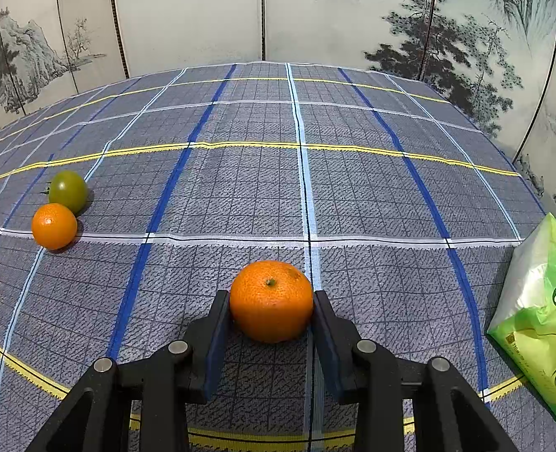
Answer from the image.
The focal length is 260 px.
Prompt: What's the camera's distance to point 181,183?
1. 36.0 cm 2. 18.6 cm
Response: 2.

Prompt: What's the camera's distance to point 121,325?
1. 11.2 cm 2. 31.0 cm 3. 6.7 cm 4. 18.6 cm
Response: 1.

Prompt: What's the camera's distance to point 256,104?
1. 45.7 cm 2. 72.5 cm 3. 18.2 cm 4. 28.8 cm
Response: 4.

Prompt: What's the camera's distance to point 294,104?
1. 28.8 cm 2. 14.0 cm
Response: 1.

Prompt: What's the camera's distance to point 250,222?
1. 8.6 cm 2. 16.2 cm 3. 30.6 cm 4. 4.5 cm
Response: 2.

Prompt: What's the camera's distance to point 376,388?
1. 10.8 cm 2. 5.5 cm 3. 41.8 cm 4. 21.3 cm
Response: 2.

